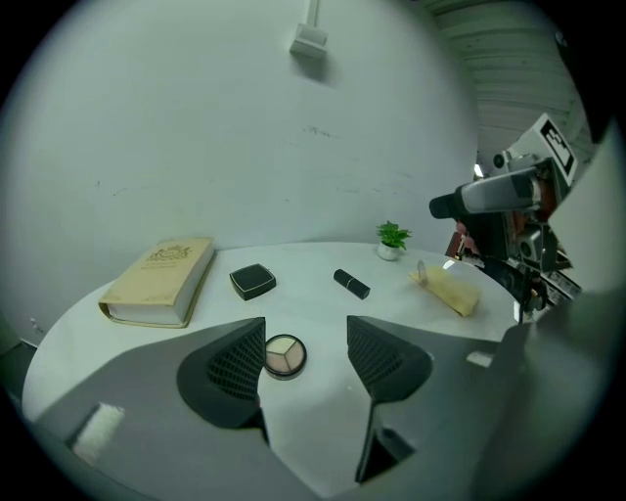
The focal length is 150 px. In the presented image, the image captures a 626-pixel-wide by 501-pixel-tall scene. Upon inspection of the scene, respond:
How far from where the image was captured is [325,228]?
46.5cm

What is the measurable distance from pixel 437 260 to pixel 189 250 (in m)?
0.711

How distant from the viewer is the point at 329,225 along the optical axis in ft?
1.529

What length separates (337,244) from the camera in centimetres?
46.2

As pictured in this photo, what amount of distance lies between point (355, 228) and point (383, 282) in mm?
267

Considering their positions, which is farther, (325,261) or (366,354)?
(325,261)

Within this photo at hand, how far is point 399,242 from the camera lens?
1.134 feet

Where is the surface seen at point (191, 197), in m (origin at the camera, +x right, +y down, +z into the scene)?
(-0.270, -0.118, 0.276)

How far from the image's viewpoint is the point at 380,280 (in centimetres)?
30.2

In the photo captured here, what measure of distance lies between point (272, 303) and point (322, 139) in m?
0.410

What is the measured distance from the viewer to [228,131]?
25.0 centimetres

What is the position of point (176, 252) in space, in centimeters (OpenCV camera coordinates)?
(-26.3, 1.0, 23.5)

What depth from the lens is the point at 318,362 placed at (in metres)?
0.145

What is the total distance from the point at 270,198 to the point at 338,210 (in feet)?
0.720

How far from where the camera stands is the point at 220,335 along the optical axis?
0.202 feet

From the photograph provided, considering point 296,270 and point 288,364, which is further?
point 296,270

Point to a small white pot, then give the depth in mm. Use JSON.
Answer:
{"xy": [390, 253], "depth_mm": 367}

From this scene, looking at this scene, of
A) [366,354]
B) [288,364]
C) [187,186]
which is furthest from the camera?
[187,186]
